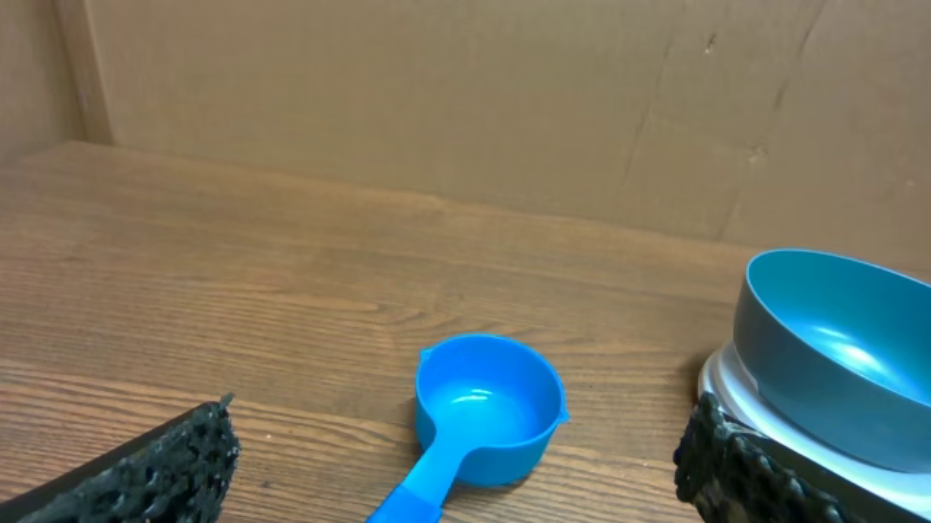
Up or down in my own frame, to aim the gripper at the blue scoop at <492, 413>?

down

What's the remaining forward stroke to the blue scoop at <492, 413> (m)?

0.161

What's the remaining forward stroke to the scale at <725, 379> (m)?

0.183

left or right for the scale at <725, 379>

right

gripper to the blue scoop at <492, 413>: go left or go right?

right

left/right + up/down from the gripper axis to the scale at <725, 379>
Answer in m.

0.176 to the right, 0.141 down

